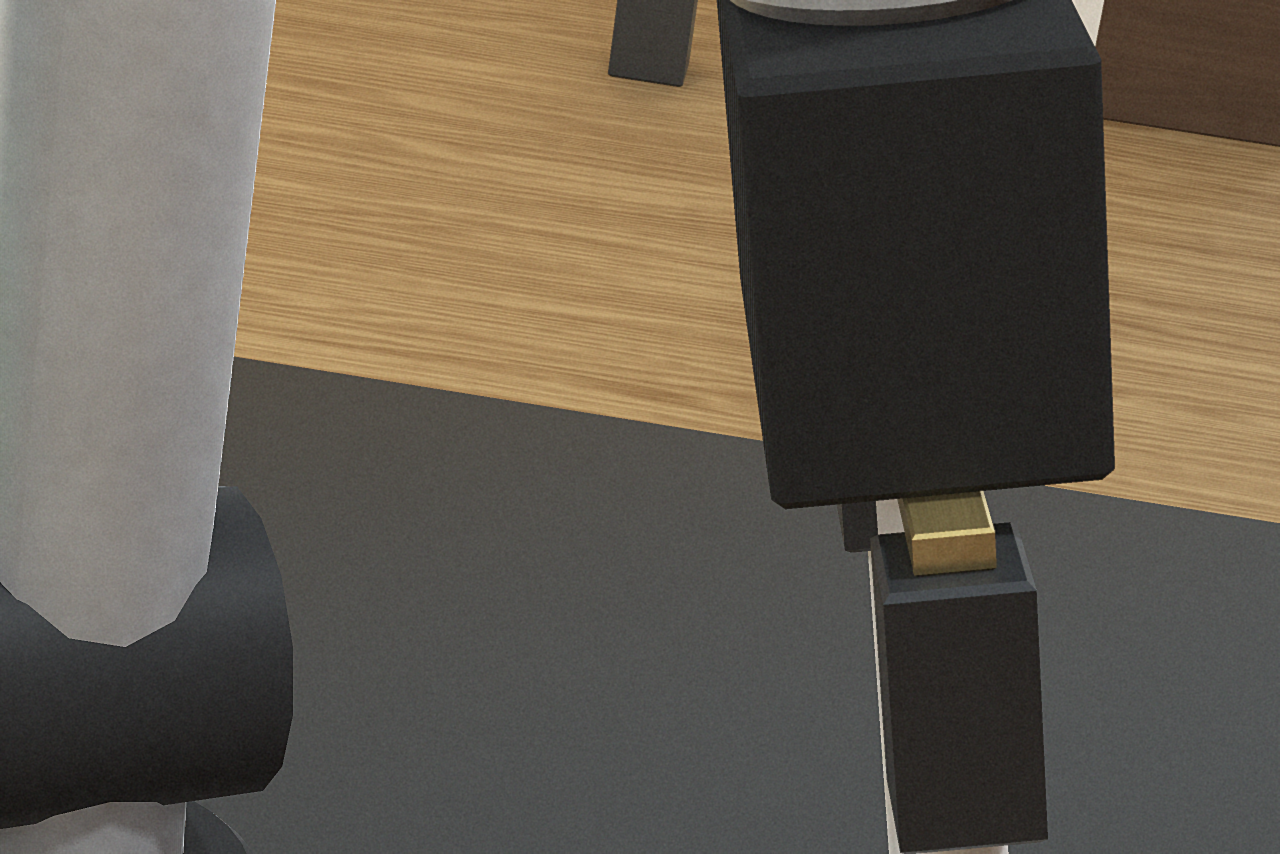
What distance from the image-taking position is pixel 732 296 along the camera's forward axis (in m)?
3.325

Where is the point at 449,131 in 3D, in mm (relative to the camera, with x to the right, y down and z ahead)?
(-215, -333, 3651)

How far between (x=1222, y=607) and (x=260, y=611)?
0.499 metres

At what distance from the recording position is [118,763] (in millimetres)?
885

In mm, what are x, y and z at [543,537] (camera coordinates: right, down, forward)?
(-37, 43, 1247)

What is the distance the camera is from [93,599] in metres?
0.865

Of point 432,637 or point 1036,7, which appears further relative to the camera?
point 432,637

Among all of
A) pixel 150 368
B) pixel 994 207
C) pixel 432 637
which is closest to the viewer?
pixel 994 207

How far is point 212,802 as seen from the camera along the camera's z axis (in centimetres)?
105.1

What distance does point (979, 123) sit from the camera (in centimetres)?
39.4

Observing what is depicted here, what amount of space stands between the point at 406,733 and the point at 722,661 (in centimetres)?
13.3

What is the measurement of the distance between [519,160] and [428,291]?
1.314 feet

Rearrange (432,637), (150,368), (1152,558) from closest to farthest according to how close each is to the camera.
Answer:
(150,368)
(432,637)
(1152,558)

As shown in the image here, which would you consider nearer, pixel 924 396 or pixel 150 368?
pixel 924 396

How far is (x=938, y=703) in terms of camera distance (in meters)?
0.412

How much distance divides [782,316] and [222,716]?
51.3cm

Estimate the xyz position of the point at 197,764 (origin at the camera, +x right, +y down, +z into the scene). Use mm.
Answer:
(-123, 94, 898)

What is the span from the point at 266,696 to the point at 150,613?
0.043m

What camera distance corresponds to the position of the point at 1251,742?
1173mm

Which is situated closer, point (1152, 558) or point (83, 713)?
point (83, 713)

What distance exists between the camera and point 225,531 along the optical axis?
90.3 cm

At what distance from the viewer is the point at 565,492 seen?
1284mm

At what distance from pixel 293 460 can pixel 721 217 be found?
2264mm
